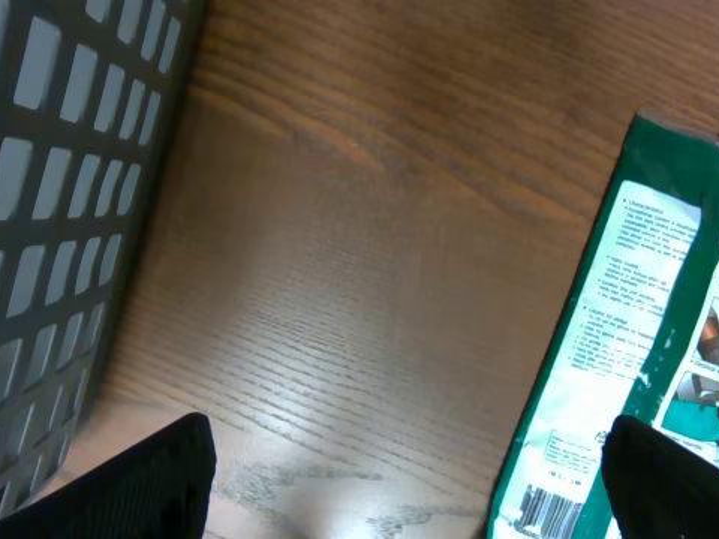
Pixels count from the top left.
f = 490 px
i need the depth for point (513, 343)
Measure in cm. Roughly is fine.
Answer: roughly 30 cm
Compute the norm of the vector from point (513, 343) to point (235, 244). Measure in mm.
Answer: roughly 180 mm
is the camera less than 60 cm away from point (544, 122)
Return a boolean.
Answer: true
